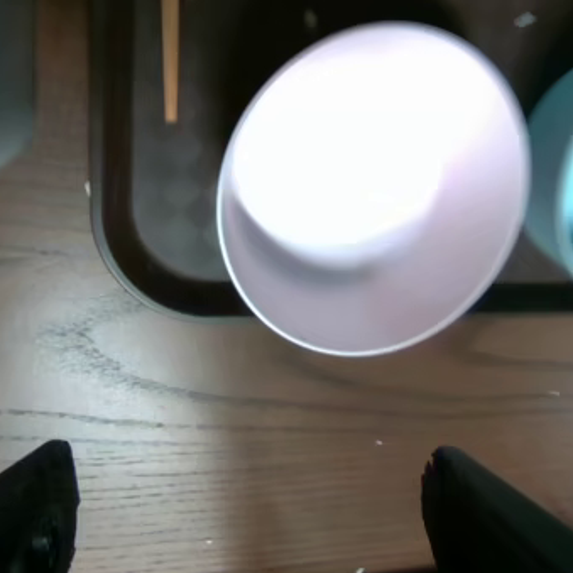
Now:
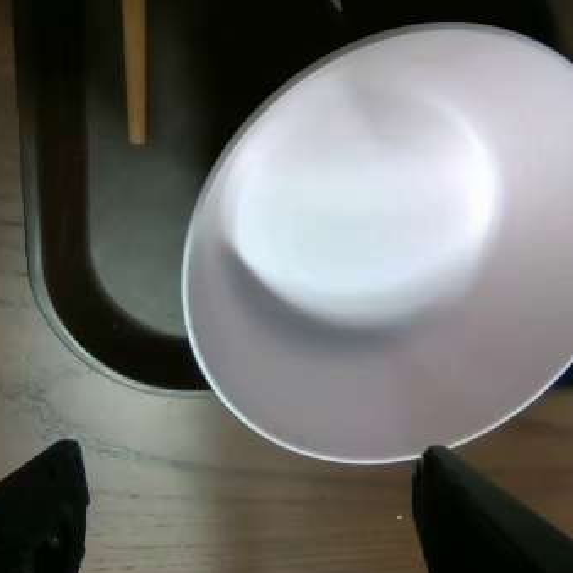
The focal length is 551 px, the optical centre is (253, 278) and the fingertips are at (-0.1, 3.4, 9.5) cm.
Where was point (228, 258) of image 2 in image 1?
[241, 214]
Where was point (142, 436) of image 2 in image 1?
[166, 370]
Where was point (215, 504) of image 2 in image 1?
[227, 432]
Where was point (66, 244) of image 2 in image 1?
[115, 200]
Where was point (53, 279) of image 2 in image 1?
[106, 226]
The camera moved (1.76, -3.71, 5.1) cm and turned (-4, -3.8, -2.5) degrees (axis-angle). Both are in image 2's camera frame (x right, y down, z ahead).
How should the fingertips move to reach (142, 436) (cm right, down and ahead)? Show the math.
Match in image 1: (166, 370)
Lens distortion: small
Without the rotation = (166, 370) rotated by (4, 3.8, 2.5) degrees = (201, 327)
Parallax in y = 327 - 436 = -109 px
Pixels from centre = 327 - 278 = 49 px
Depth = (focal length * move down - pixels from centre * move ahead) / parallax = (551 * (-3.71) - 49 * 5.1) / (-109) = (-2044.21 - 249.9) / (-109) = -2294.11 / (-109) = 21.0 cm
Right of the camera = (x - centre x) * depth / focal length = (142 - 253) * 21.0 / 551 = -4.2 cm
Down from the camera = (y - centre y) * depth / focal length = (436 - 278) * 21.0 / 551 = 6.0 cm
Offset = (right, down, depth) - fingertips = (-4.2, 6.0, 21.0) - (-0.1, 3.4, 9.5) = (-4.1, 2.6, 11.5) cm
Would closing now pinch that exact spot? no
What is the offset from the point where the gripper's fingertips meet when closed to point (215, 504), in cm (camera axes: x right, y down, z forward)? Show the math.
Match in image 1: (227, 432)
Lens distortion: small
Without the rotation = (227, 432) rotated by (4, 3.8, 2.5) degrees = (258, 391)
Parallax in y = 391 - 504 = -113 px
Pixels from centre = 391 - 278 = 113 px
Depth = (focal length * move down - pixels from centre * move ahead) / parallax = (551 * (-3.71) - 113 * 5.1) / (-113) = (-2044.21 - 576.3) / (-113) = -2620.51 / (-113) = 23.2 cm
Right of the camera = (x - centre x) * depth / focal length = (215 - 253) * 23.2 / 551 = -1.6 cm
Down from the camera = (y - centre y) * depth / focal length = (504 - 278) * 23.2 / 551 = 9.5 cm
Offset = (right, down, depth) - fingertips = (-1.6, 9.5, 23.2) - (-0.1, 3.4, 9.5) = (-1.5, 6.1, 13.7) cm
Would closing now pinch that exact spot? no
